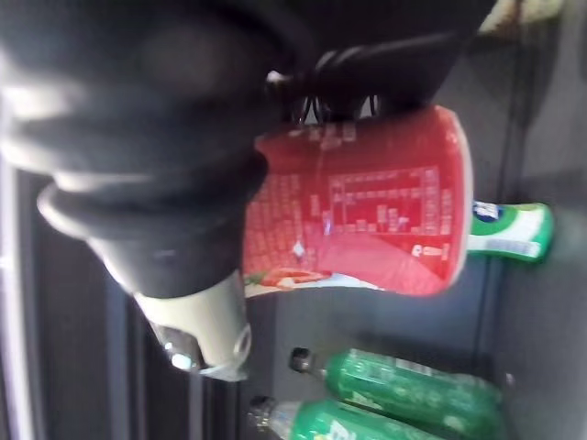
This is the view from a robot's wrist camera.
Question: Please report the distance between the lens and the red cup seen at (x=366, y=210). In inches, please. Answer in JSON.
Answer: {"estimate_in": 3.1}

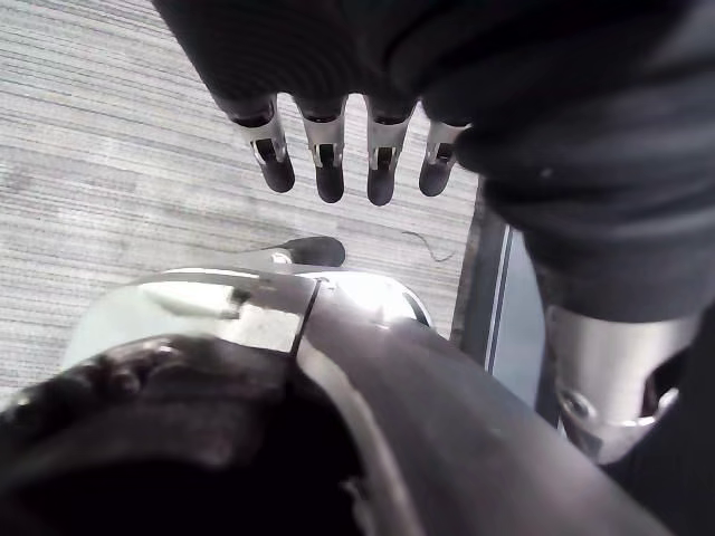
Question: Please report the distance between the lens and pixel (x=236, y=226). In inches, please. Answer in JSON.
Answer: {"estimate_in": 21.6}

